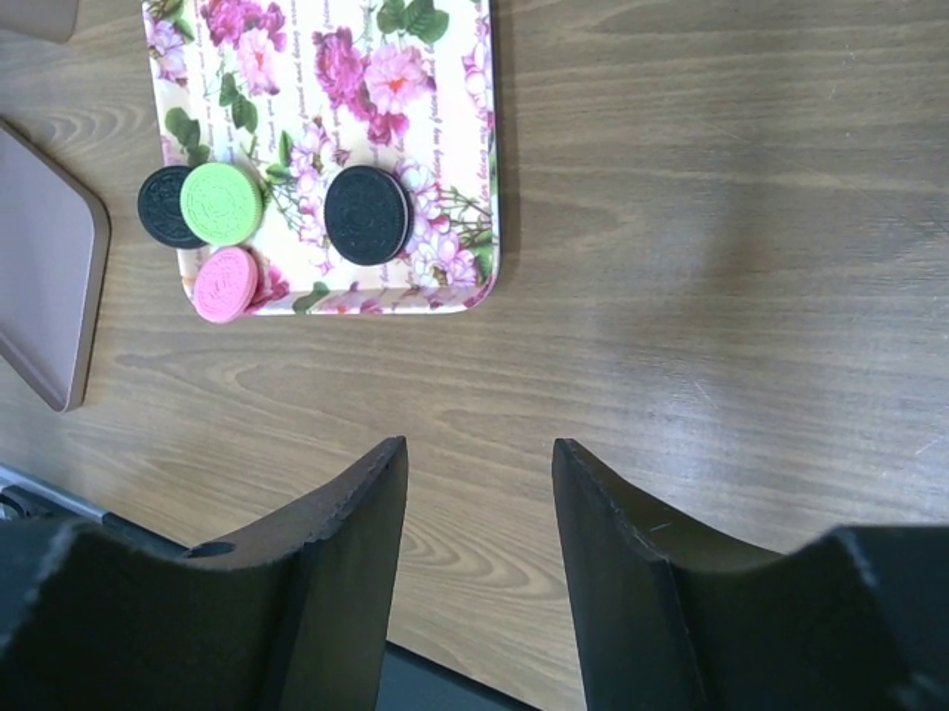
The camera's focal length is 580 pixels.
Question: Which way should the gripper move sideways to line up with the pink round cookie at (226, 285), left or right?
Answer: left

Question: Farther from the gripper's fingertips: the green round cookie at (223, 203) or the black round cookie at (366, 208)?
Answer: green round cookie

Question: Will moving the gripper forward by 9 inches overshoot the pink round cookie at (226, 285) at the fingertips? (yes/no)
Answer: Yes

